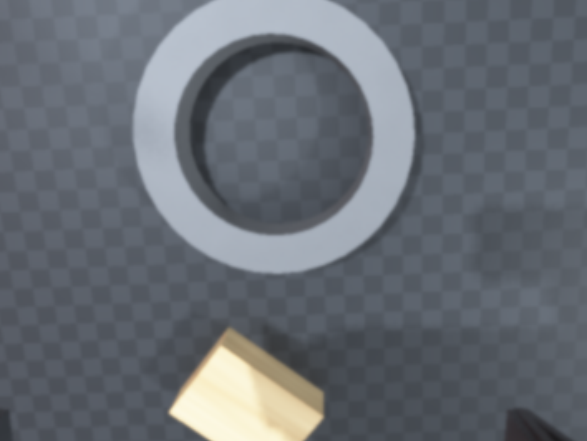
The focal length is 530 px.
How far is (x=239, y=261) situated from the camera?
21.4 cm

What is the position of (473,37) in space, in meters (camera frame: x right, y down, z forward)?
(0.074, -0.075, 0.215)

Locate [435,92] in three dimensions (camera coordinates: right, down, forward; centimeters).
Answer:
(5.9, -5.3, 22.0)

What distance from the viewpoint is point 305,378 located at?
0.25m

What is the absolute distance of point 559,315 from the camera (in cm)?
23.6

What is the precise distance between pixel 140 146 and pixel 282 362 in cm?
11.6

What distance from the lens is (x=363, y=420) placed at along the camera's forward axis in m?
0.25

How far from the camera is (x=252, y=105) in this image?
0.23 m

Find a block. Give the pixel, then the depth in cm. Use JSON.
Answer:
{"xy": [249, 403], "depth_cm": 23.0}

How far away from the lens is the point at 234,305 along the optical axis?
0.24 m

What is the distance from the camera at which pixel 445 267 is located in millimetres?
235

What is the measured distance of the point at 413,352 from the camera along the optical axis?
24.3 centimetres
